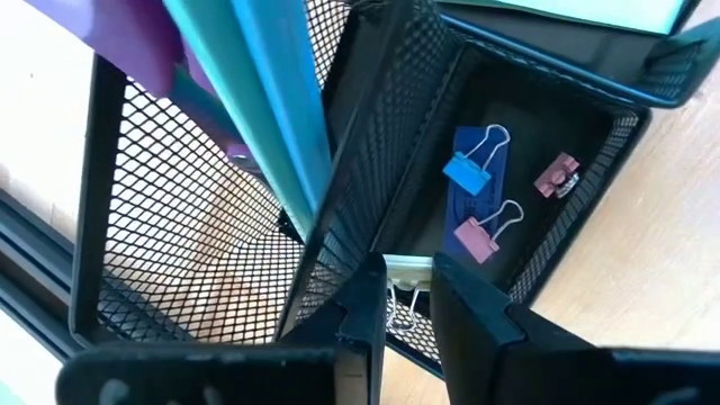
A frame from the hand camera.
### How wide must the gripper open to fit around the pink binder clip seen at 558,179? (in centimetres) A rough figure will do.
1

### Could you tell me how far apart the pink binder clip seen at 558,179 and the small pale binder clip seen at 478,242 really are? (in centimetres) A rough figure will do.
4

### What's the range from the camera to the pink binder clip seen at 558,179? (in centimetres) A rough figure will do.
13

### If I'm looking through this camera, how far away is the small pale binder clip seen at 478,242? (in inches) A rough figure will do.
5

